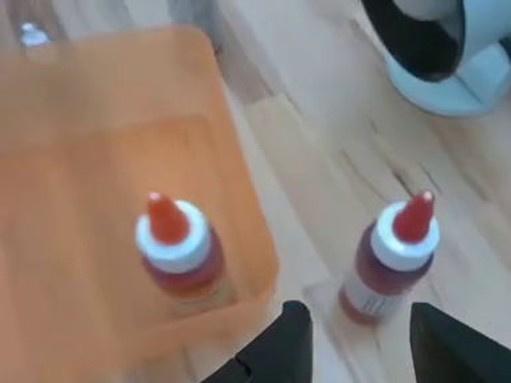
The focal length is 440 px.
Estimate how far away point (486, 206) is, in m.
0.310
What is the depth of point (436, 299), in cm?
27.7
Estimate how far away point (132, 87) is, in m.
0.294
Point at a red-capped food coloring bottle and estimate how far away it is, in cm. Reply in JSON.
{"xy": [401, 236], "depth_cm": 18.0}
